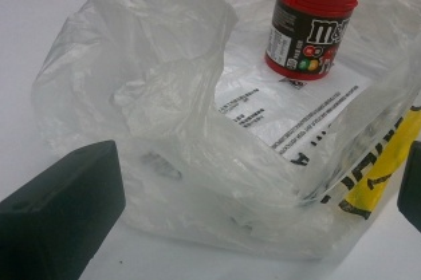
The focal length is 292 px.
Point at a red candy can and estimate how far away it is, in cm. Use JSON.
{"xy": [309, 34], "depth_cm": 23.5}
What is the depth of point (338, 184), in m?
0.141
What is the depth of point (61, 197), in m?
0.062
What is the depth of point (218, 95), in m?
0.235
